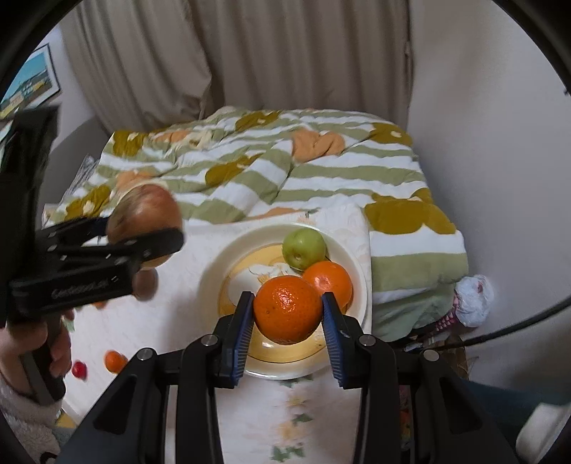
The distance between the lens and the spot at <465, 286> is 48.3 centimeters.
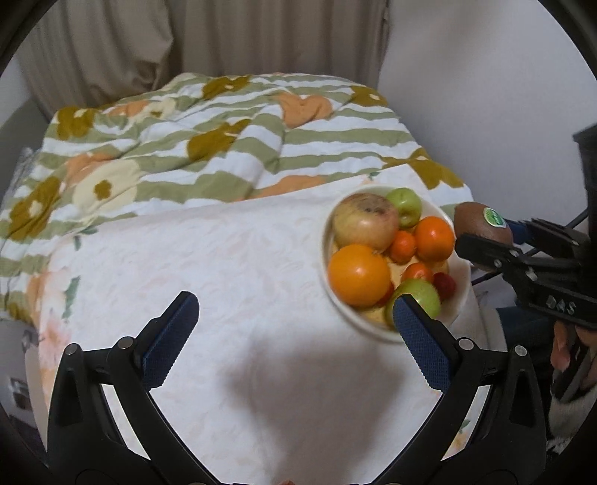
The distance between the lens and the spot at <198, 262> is 25.1 centimeters.
